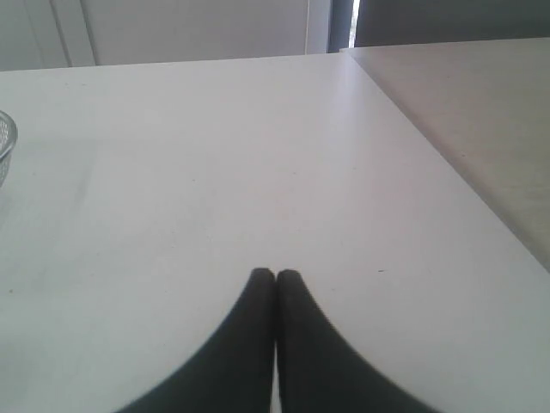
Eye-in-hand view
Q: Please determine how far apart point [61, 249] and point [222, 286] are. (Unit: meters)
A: 0.143
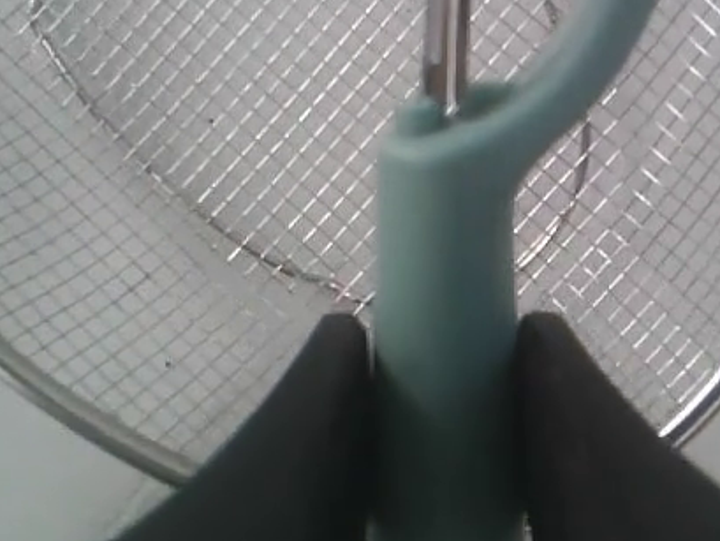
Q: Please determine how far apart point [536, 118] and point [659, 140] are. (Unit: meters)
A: 0.161
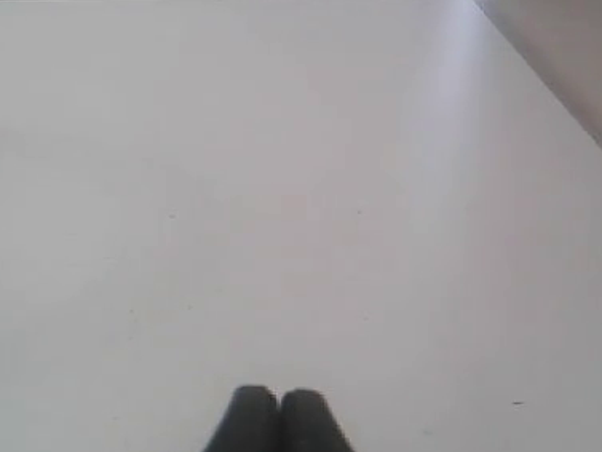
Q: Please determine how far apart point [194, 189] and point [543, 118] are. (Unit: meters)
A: 0.243
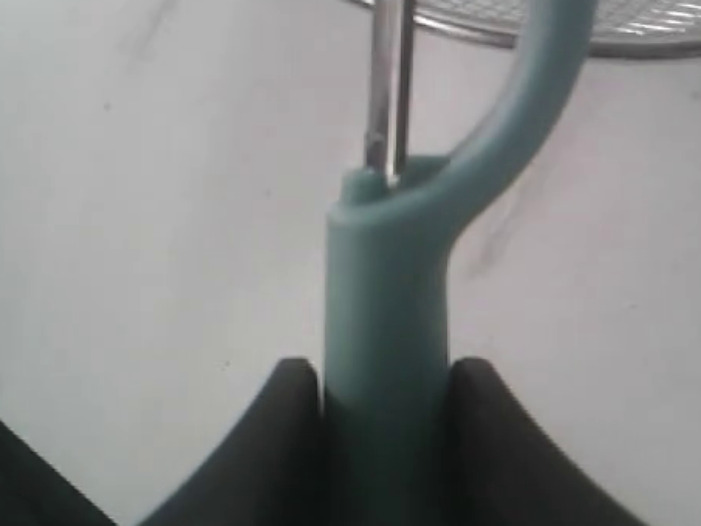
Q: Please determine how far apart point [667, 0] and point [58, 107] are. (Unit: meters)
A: 0.287
